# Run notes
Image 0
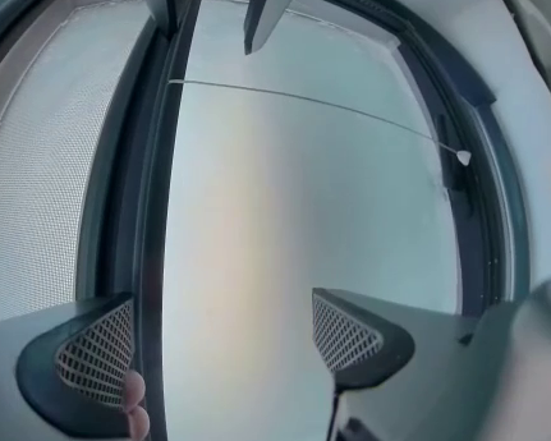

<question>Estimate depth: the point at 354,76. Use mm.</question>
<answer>294 millimeters</answer>
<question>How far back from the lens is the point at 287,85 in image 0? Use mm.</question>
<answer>232 millimeters</answer>
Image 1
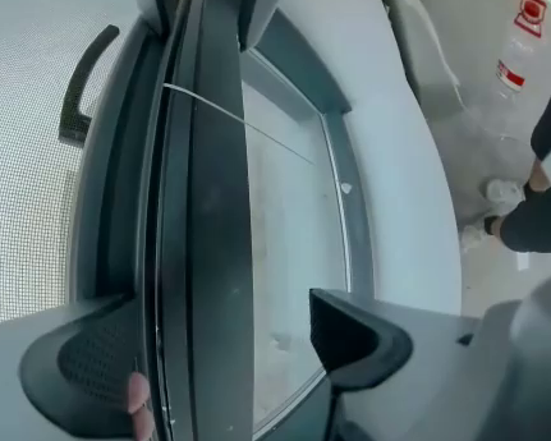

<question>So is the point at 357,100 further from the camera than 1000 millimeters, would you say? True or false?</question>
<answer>false</answer>
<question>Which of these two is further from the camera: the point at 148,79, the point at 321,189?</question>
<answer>the point at 321,189</answer>
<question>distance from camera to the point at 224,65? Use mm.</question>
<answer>132 millimeters</answer>
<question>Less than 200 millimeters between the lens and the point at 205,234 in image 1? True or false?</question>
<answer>true</answer>
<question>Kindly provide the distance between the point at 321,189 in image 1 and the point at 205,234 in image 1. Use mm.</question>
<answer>584 millimeters</answer>
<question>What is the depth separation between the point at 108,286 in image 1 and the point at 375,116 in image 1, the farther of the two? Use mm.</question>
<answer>640 millimeters</answer>
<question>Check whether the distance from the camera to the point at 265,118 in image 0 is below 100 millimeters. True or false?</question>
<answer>false</answer>
